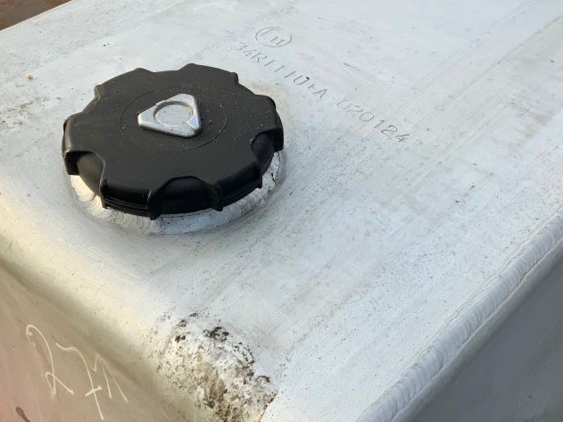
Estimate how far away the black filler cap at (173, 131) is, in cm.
42.0
